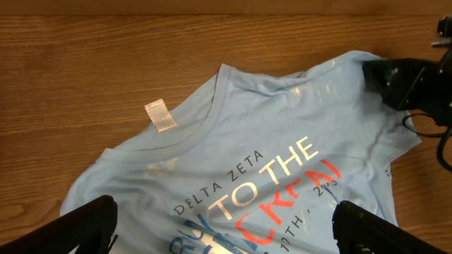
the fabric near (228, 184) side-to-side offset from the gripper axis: Right: 0.003 meters
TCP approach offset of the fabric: 0.181 meters
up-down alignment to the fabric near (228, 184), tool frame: Down: 0.139 meters
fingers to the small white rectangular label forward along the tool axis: 0.232 meters
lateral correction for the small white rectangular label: Left
